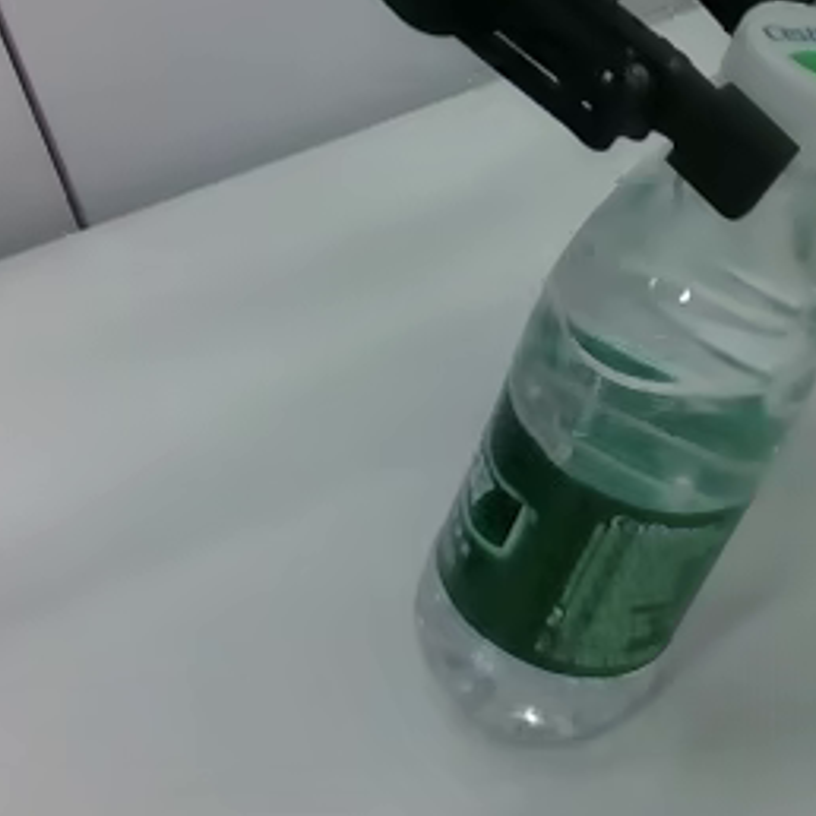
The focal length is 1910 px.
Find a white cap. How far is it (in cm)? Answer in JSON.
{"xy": [811, 68], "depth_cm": 37.7}
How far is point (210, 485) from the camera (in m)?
0.606
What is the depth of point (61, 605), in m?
0.560
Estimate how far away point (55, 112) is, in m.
0.829
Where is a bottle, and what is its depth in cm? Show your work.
Pixel: (678, 336)
Opposite edges: (536, 312), (782, 435)
Span in the image = sqrt((782 - 536)^2 + (435 - 312)^2) = 275 px
True span ≈ 5.8 cm
Distance = focal length * true span / span in the image = 1910 * 5.8 / 275 = 40.3 cm
